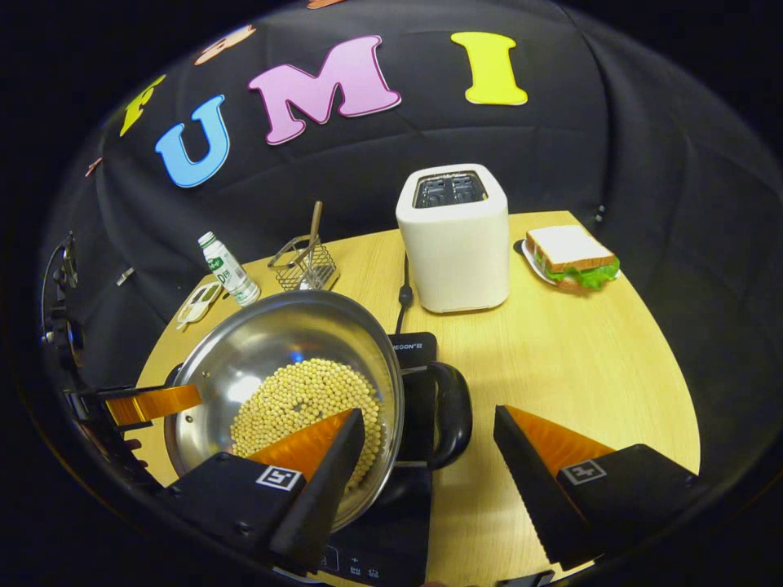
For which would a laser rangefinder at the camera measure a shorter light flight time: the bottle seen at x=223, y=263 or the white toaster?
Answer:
the white toaster
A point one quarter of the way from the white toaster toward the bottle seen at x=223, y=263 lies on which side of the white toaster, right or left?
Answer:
left
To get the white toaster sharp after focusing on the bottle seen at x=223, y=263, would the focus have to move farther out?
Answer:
no
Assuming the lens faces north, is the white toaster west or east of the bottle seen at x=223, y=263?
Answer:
east
